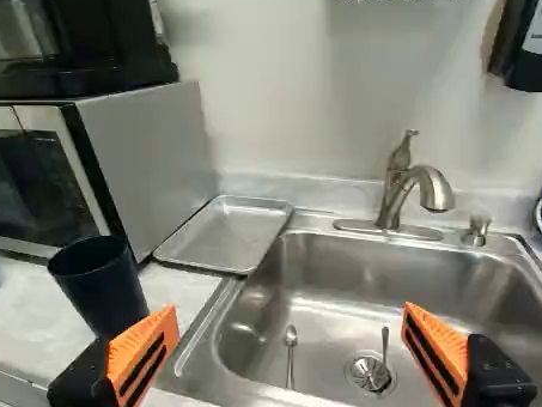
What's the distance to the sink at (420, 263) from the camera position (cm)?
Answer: 64
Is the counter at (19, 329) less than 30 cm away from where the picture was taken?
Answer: no
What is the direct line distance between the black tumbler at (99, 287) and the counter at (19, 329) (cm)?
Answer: 27
